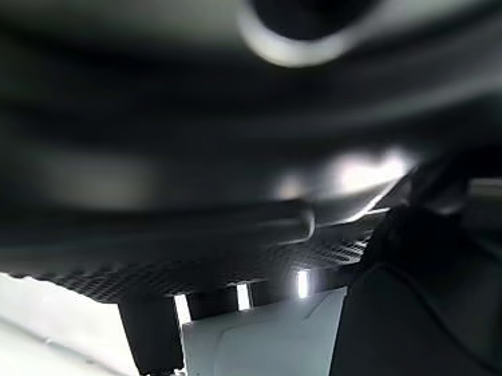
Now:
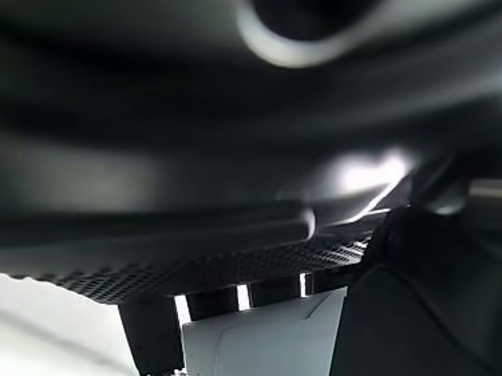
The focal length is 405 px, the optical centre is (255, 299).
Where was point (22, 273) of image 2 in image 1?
on the gripper
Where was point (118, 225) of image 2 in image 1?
on the gripper
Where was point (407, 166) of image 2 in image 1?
on the gripper
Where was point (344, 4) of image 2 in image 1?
on the gripper
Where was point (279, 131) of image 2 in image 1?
on the gripper
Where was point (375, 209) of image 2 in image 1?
on the gripper
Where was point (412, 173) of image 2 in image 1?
on the gripper
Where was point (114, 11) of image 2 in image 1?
on the gripper
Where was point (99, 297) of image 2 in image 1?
on the gripper
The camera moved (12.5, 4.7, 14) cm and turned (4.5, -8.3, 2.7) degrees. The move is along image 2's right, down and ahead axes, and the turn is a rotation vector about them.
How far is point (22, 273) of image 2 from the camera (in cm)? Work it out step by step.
In image 1: it moves with the camera, so can't triangulate
Depth ~ 7.0 cm
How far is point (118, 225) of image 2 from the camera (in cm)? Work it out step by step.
In image 1: it moves with the camera, so can't triangulate
Depth ~ 6.0 cm
